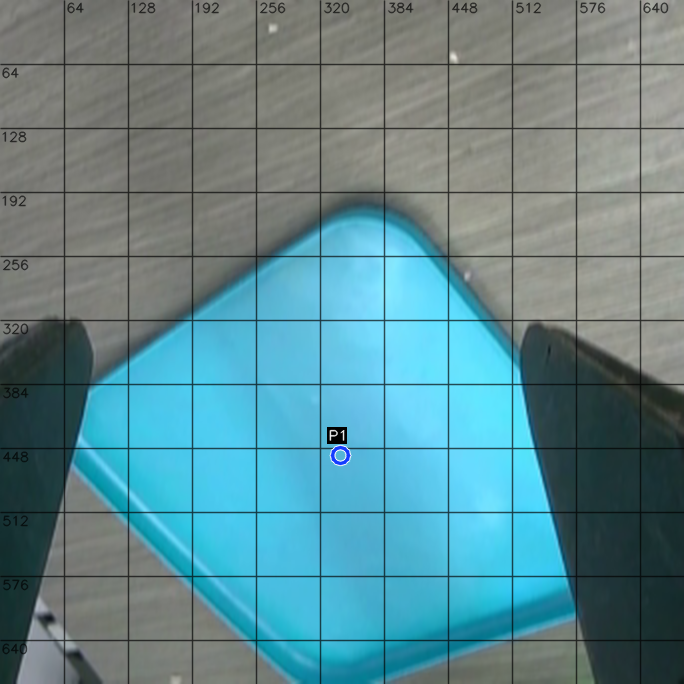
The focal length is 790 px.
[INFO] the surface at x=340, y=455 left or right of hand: Right
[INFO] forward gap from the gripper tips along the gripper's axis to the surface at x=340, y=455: 2 in
